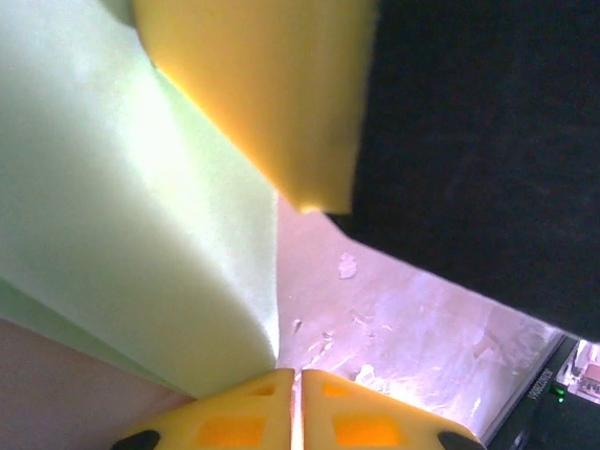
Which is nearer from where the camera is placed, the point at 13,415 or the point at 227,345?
the point at 13,415

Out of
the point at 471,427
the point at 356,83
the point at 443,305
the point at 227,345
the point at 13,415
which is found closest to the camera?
the point at 356,83

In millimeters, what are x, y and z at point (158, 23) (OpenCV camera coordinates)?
(-17, -24, 50)

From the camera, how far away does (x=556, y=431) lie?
0.922 feet

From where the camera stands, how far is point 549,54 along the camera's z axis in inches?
1.16

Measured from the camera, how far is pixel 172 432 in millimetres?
63

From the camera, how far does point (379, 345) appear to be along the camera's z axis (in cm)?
12.3

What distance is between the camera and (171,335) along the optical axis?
0.07 m

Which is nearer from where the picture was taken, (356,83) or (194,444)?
(356,83)

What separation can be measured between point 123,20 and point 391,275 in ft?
0.30

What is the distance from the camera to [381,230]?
0.04 meters

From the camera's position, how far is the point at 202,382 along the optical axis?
0.08 meters

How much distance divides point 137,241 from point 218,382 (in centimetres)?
3.4

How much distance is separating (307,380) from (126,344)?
0.119 ft

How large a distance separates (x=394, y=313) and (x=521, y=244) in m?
0.09

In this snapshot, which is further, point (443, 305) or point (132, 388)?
point (443, 305)

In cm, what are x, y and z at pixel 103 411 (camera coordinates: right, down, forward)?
(-3.1, 3.0, 6.4)

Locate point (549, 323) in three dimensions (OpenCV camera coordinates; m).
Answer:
(0.026, 0.010, 0.043)

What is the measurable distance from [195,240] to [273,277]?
22 mm

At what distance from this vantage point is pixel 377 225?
0.04 meters

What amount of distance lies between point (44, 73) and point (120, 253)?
2.6 centimetres

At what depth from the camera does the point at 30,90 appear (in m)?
0.05

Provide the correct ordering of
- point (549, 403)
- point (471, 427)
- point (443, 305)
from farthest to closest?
point (549, 403) > point (471, 427) > point (443, 305)
